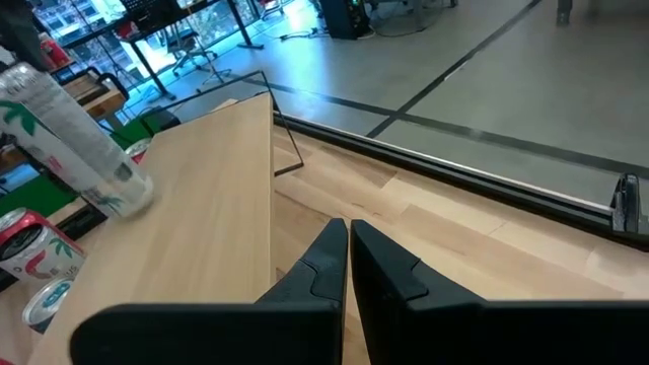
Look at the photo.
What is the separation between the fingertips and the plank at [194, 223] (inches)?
8.6
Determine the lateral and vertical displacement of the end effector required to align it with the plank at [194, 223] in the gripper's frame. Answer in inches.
4.8 left, 3.2 down
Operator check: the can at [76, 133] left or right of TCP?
left
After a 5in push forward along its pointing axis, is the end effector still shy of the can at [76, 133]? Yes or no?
yes
